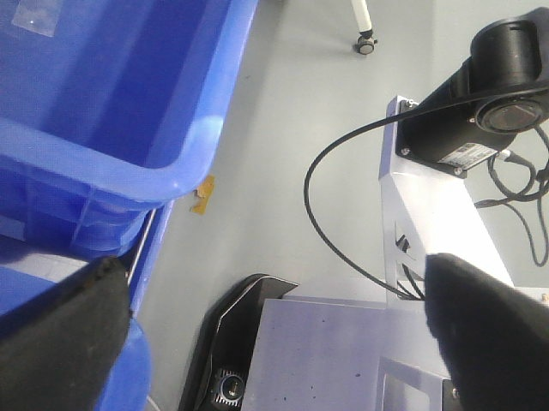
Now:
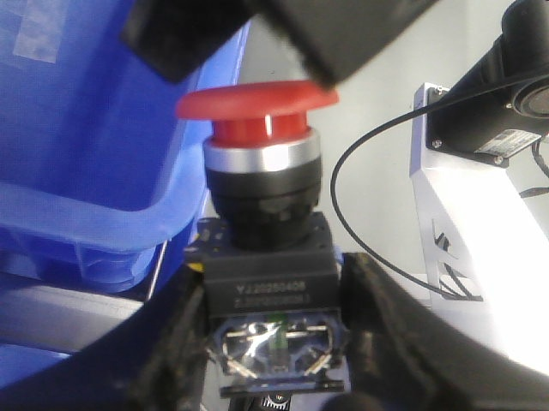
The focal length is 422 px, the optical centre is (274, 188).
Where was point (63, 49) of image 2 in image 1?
[62, 24]
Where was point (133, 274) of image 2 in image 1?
[120, 243]
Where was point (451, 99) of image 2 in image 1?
[422, 110]
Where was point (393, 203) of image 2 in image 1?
[355, 213]
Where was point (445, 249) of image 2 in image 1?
[404, 251]
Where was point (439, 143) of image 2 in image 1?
[407, 151]
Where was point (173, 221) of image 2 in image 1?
[186, 181]
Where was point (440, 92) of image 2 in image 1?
[411, 105]
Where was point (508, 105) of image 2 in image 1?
[471, 119]
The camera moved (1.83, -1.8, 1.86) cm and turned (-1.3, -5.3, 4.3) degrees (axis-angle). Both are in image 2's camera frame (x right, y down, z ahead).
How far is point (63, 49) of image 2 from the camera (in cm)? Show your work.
Same point in image 1: (62, 24)
Lens distortion: small
With the camera's turn undone = (62, 24) rotated by (1.3, 5.3, -4.3) degrees = (96, 34)
Disparity in x = 96 - 63 = 33 px
Pixels from centre = 96 - 274 = -178 px
Depth = (focal length * move right - pixels from centre * move ahead) / disparity = (422 * 1.83 - (-178) * 1.86) / 33 = (772.26 - (-331.08)) / 33 = 1103.34 / 33 = 33.4 cm
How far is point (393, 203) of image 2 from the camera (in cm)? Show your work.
Same point in image 1: (355, 213)
Lens distortion: small
With the camera's turn undone = (355, 213) rotated by (1.3, 5.3, -4.3) degrees = (398, 196)
Disparity in y = 196 - 203 = -7 px, too small to triangulate
Depth by eye: about 126.9 cm
